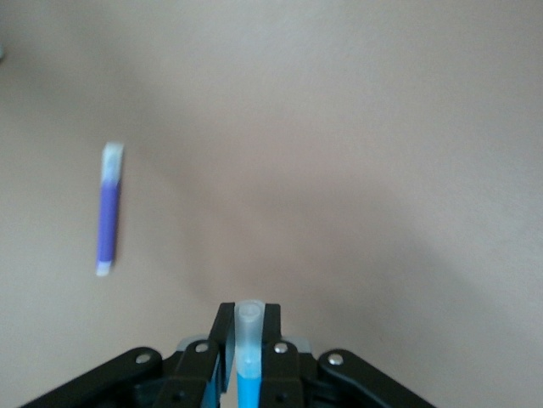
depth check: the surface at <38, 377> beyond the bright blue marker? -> yes
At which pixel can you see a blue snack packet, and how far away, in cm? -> I can't spot any blue snack packet.
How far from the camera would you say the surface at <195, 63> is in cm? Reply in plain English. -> It's 27.4 centimeters away.
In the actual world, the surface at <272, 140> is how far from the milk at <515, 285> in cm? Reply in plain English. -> I can't spot any milk.
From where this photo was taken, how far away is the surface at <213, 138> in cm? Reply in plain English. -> Roughly 28.8 centimeters from the viewpoint.
